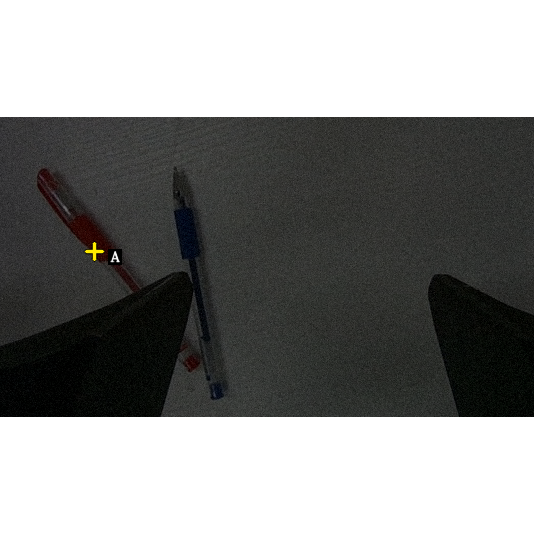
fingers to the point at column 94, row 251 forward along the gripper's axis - 60 millimeters
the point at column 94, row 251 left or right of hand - left
